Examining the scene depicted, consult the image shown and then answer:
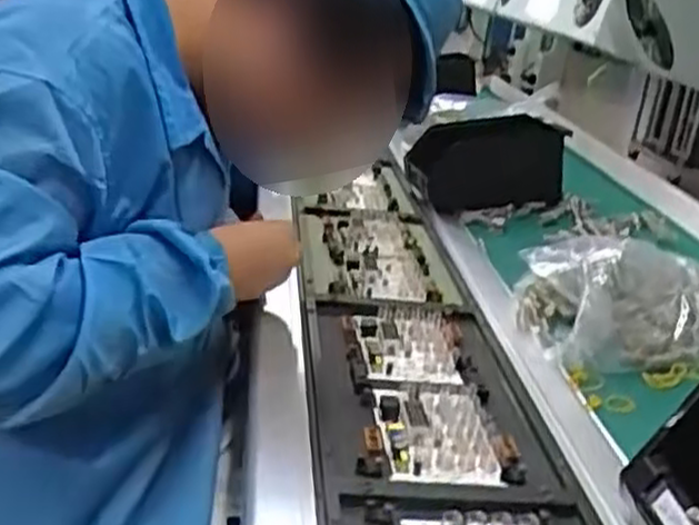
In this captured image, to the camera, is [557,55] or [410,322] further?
[557,55]

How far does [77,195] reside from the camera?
2.269 feet

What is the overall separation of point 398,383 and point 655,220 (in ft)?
2.012

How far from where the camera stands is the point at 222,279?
2.466 ft

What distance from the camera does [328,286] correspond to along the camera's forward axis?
0.956m

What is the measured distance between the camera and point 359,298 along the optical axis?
0.937 metres

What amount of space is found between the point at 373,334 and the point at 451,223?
0.470 meters

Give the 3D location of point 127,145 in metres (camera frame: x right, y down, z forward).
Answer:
(-0.187, -0.099, 0.723)

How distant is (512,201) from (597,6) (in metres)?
0.329

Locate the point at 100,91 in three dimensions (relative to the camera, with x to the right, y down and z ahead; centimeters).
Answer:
(-19.7, -13.5, 68.1)

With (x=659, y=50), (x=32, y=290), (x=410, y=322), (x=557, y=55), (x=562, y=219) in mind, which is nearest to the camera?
(x=32, y=290)

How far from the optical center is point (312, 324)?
2.878ft

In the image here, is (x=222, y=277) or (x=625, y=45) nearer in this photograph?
(x=222, y=277)

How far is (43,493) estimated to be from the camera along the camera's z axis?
795mm

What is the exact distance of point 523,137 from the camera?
132.6cm

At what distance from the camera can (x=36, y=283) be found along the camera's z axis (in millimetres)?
665

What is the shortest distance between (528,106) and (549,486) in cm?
102.1

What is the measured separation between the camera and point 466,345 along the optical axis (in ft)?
2.847

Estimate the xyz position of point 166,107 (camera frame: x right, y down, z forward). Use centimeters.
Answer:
(-16.2, -13.7, 75.9)

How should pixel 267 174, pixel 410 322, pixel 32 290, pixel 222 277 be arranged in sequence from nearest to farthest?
pixel 32 290 → pixel 222 277 → pixel 410 322 → pixel 267 174

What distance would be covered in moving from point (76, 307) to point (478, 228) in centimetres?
69.7

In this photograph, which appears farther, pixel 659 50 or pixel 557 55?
pixel 557 55
